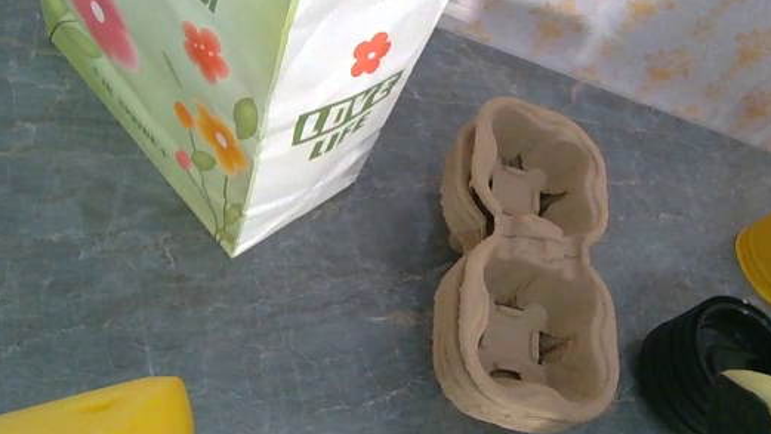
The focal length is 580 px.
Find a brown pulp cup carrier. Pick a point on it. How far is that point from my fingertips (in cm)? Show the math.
Where the fingertips would meet: pixel (445, 403), depth ≈ 9.4 cm
Brown pulp cup carrier: pixel (526, 360), depth ≈ 37.0 cm
Forward = object depth − fingertip depth = 37.0 − 9.4 = 27.6 cm
Right of the fingertips ≈ 5.5 cm
Down from the fingertips ≈ 7.5 cm
Total distance = √(forward² + right² + down²) = √(27.6² + 5.5² + 7.5²) = 29.1 cm
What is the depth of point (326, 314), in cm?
37.4
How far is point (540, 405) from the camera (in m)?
0.313
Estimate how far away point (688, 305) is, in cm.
50.6
